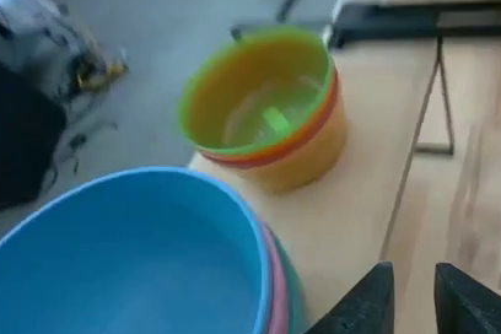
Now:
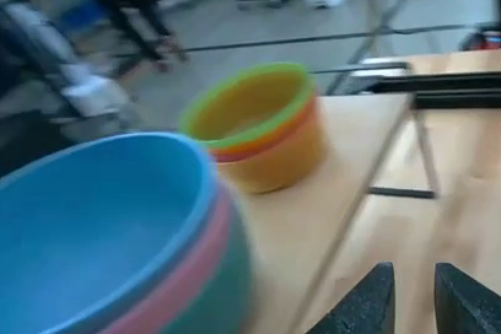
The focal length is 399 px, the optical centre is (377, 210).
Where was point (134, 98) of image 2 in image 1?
[67, 5]
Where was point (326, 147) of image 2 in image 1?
[349, 128]
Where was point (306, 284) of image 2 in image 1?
hidden
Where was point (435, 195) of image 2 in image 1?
[454, 151]
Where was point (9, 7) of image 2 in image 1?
out of view
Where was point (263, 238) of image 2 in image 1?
[298, 248]
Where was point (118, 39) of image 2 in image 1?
out of view
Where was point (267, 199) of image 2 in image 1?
[296, 196]
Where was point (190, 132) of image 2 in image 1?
[188, 127]
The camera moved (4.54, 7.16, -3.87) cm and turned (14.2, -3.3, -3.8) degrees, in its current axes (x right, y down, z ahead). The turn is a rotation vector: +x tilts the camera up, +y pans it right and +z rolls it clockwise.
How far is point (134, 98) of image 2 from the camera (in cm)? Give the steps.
Match in image 1: (67, 5)
Lens distortion: small
Without the rotation = (67, 5) rotated by (-14.2, 3.3, 3.8) degrees = (137, 107)
Shift in y = 107 − 98 = 9 px, too small to triangulate
Estimated depth ≈ 333.9 cm
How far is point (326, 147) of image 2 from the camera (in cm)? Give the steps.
Match in image 1: (349, 128)
Lens distortion: small
Without the rotation = (349, 128) rotated by (-14.2, 3.3, 3.8) degrees = (375, 227)
Shift in y = 227 − 147 = 80 px
Pixels from centre = 227 − 210 = 17 px
Depth = (focal length × move down − pixels from centre × move ahead) / shift = (399 × 7.16 − 17 × (-3.87)) / 80 = (2856.84 − (-65.79)) / 80 = 2922.63 / 80 = 36.5 cm
